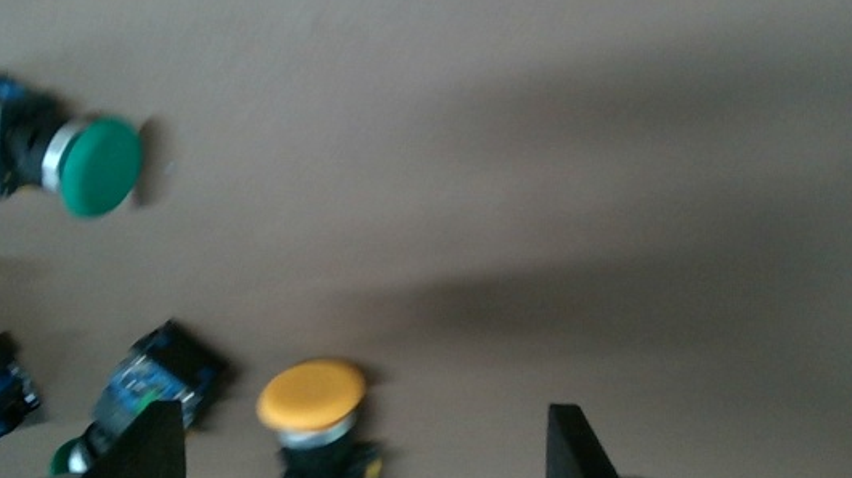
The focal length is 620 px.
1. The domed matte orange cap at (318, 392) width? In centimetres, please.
4.0 cm
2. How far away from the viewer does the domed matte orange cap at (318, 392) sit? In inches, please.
9.3 in
